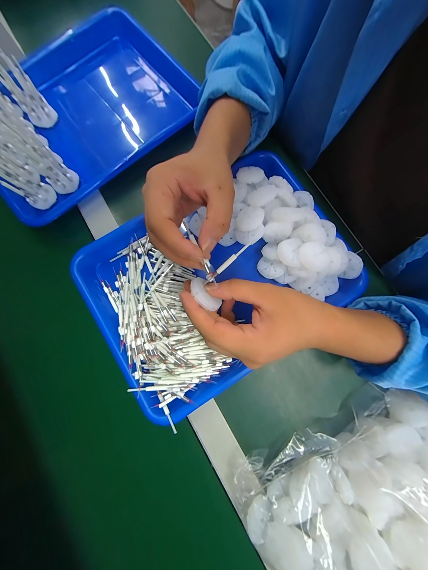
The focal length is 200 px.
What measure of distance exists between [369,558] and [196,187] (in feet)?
1.276

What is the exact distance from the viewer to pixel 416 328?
19.2cm

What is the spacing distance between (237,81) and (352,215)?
0.748 ft

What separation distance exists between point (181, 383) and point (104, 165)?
34.9 centimetres

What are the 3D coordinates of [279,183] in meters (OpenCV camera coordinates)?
(0.088, -0.135, 0.264)

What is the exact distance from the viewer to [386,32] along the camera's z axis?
15.4cm

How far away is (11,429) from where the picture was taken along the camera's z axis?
22.38 inches

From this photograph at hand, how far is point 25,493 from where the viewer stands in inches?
19.75

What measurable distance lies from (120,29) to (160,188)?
422 millimetres

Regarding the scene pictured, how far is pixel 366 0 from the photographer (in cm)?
16.4

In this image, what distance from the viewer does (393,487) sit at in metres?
0.195

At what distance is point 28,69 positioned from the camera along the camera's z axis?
313 millimetres

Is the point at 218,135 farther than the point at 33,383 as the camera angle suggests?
No

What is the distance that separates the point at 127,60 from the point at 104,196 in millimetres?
272

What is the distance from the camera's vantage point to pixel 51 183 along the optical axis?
0.285 m

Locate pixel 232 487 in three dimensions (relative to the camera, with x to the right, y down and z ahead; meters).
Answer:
(0.022, 0.238, 0.232)

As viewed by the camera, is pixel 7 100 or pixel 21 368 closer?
pixel 7 100

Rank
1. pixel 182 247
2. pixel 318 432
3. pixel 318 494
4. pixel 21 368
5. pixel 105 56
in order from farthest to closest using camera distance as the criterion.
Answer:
pixel 21 368, pixel 105 56, pixel 318 432, pixel 318 494, pixel 182 247

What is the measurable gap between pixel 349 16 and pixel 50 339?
3.132ft

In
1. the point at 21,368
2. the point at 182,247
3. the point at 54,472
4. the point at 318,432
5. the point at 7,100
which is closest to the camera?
the point at 182,247

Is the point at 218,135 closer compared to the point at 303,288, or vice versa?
the point at 218,135

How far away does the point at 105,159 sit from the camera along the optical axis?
0.320 m

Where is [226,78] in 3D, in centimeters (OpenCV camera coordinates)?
(1.4, -23.2, 22.3)
